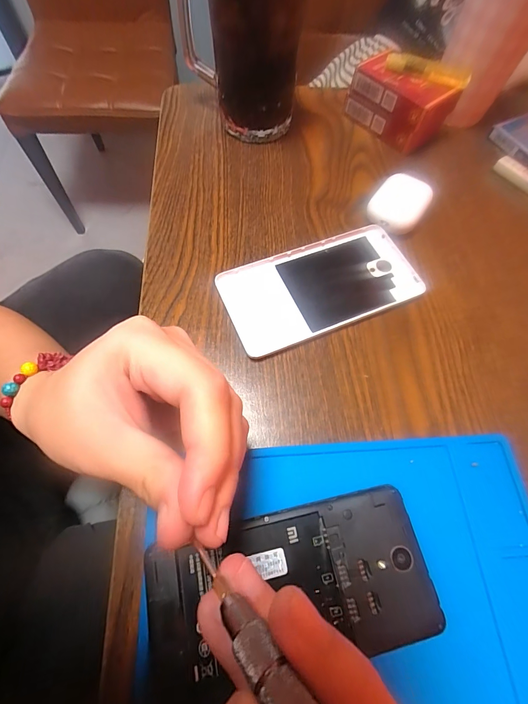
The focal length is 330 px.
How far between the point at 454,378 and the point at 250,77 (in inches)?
12.09

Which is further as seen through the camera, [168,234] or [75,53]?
[75,53]

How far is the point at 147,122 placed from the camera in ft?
2.935

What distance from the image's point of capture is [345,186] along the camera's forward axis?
1.044 ft

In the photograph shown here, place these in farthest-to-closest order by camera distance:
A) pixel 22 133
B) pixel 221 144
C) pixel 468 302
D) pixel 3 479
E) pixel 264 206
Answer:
1. pixel 22 133
2. pixel 3 479
3. pixel 221 144
4. pixel 264 206
5. pixel 468 302

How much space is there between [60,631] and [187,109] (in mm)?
593

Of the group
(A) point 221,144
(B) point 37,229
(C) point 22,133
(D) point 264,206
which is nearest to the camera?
(D) point 264,206

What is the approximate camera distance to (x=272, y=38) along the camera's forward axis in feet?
0.888

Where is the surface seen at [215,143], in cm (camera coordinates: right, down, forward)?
(-4.8, -20.6, 33.1)

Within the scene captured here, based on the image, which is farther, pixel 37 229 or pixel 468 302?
pixel 37 229

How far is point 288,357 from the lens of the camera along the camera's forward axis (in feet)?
0.787

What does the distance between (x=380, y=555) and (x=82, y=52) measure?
1373 mm

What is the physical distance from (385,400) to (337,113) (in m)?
0.322

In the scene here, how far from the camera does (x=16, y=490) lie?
1.234 ft

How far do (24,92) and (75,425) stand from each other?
1.142m

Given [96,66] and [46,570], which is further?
[96,66]

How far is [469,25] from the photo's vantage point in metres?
0.298

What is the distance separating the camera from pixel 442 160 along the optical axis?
1.102 ft

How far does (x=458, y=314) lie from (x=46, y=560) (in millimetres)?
505

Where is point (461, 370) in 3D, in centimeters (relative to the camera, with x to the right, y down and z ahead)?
(14.4, 1.4, 24.4)

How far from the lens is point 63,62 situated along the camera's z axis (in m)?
0.968

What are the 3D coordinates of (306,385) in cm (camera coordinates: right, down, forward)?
(3.0, 2.3, 23.2)

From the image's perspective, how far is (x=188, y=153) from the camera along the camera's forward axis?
0.324 meters
